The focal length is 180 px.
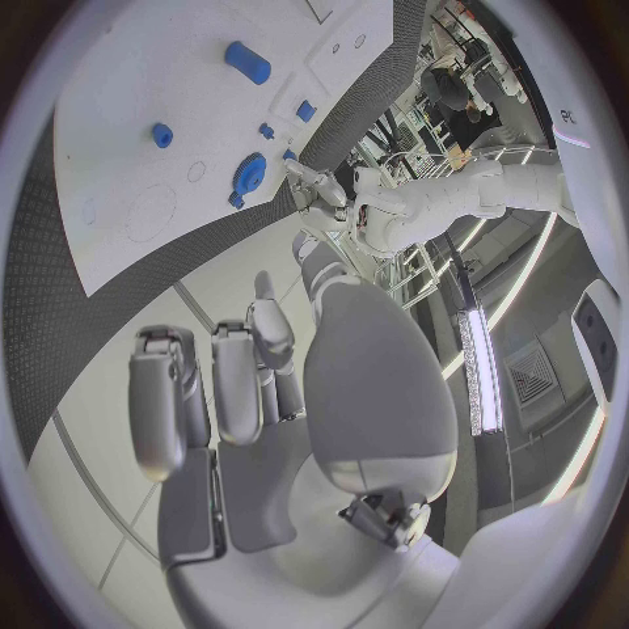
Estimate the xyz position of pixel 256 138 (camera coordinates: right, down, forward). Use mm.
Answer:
(-72, -194, 191)

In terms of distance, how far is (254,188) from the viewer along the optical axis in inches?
10.16

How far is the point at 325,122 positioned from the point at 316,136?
35 mm

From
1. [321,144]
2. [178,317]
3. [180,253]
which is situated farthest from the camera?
[178,317]

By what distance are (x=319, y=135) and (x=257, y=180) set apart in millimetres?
190

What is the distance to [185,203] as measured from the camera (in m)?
0.17

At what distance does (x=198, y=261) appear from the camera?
320 mm

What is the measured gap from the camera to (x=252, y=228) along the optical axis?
1.500 ft

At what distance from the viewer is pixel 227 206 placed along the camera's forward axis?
267 millimetres

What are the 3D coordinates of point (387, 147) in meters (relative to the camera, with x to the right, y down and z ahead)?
(0.362, -0.612, 0.625)

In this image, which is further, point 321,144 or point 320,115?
point 321,144

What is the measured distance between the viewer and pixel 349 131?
41.0cm

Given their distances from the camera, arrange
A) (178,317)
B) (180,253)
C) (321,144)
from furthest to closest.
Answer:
(178,317) → (321,144) → (180,253)

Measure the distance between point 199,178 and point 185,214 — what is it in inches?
1.82

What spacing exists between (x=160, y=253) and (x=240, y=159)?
0.514 ft

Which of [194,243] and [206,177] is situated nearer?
[206,177]

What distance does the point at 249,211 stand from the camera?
1.187ft

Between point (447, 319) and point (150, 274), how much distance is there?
300.3 cm

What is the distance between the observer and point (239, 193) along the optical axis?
0.24 metres

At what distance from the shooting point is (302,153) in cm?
33.7

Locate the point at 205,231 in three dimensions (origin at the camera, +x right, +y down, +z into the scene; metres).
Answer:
(-0.182, -0.117, 0.268)

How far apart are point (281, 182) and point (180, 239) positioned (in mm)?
254

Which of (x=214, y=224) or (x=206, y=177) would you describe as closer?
(x=206, y=177)
